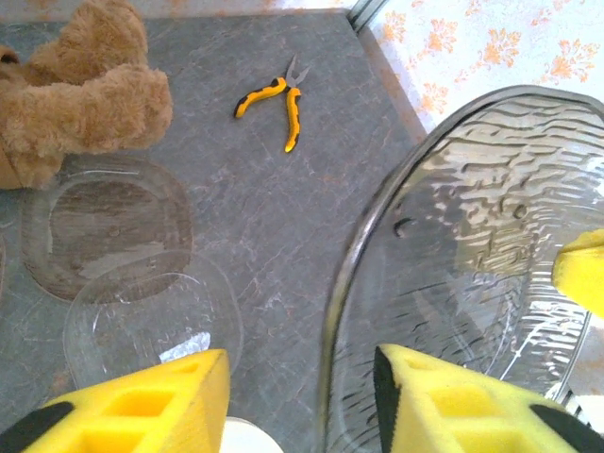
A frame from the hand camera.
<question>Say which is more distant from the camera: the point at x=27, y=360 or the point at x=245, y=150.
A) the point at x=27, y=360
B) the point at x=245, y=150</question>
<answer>B</answer>
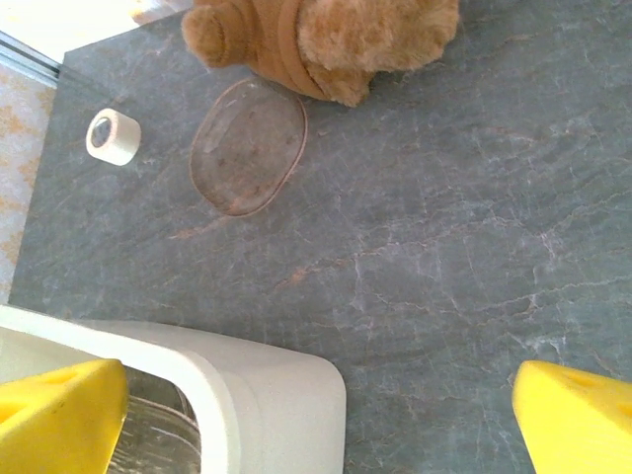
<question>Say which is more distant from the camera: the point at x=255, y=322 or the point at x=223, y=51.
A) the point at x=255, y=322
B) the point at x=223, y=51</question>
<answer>A</answer>
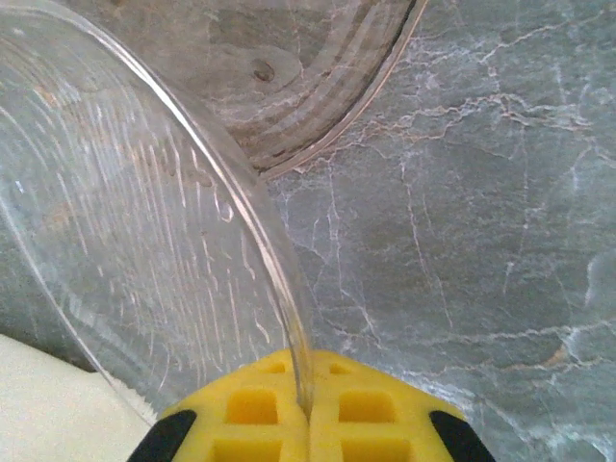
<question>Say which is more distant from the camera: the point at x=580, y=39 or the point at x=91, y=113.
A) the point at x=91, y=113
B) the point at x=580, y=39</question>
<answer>A</answer>
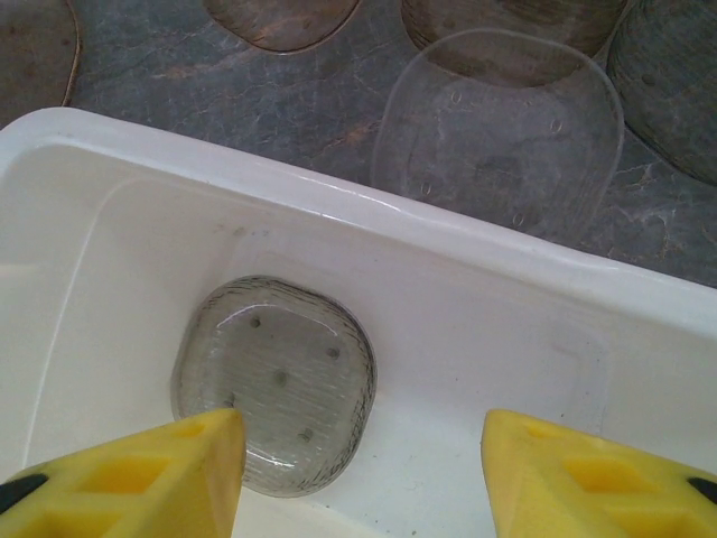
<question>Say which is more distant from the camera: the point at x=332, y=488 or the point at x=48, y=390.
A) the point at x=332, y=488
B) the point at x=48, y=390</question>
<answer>A</answer>
